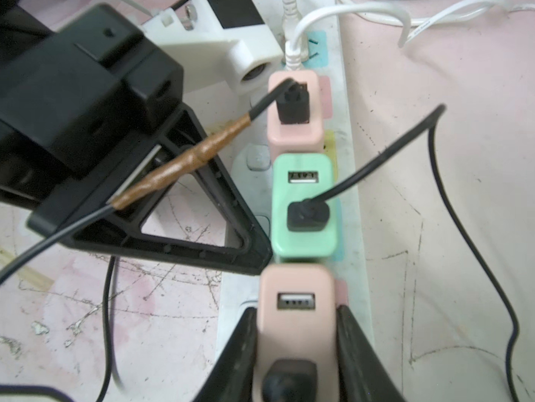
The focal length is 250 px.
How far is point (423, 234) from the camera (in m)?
0.167
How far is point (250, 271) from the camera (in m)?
0.125
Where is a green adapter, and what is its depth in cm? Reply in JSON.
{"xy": [304, 243], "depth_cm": 9.0}
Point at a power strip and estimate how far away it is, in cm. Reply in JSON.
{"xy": [354, 275], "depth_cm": 13.1}
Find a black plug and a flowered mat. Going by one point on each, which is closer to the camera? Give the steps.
Black plug: pixel (288, 381), depth ~ 6.6 cm
Flowered mat: pixel (523, 188), depth ~ 17.6 cm
Comparison: 6.6 < 17.6
Closer to the camera: black plug
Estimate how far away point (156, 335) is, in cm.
15.3
